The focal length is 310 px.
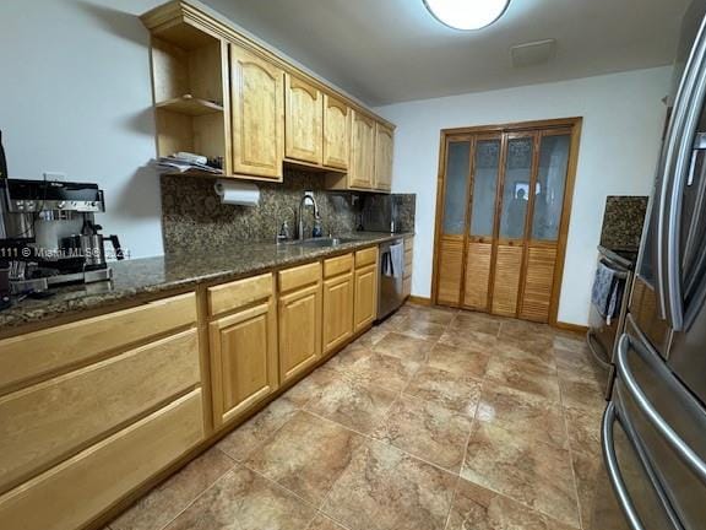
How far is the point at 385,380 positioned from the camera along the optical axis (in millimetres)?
2147

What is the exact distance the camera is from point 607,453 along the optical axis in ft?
2.93

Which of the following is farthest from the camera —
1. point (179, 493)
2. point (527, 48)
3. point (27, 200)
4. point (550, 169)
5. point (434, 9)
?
point (550, 169)

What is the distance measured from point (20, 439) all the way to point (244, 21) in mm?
2339

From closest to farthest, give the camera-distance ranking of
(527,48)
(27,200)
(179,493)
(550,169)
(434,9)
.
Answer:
(27,200), (179,493), (434,9), (527,48), (550,169)

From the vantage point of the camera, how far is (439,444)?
5.29ft

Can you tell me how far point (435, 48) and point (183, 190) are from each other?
6.59ft

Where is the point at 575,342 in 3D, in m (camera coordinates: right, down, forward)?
(1.97, 0.68, 2.82)

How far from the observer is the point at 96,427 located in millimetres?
1071

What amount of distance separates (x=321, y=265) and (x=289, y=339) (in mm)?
517

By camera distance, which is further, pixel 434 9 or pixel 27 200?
pixel 434 9

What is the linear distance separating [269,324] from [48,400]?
2.98 feet

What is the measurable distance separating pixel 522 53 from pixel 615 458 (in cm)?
256

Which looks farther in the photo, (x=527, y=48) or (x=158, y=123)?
(x=527, y=48)

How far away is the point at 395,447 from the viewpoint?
1.59 metres

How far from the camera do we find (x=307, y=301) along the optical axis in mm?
2014

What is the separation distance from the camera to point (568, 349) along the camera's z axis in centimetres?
269

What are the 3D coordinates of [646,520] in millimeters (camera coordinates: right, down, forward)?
(630, 547, 697)

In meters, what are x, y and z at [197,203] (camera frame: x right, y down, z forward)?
(-0.97, -0.39, 1.93)

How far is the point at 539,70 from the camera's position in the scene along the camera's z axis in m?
2.56

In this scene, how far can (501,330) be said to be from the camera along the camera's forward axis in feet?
9.92

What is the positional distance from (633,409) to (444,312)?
2.74 metres
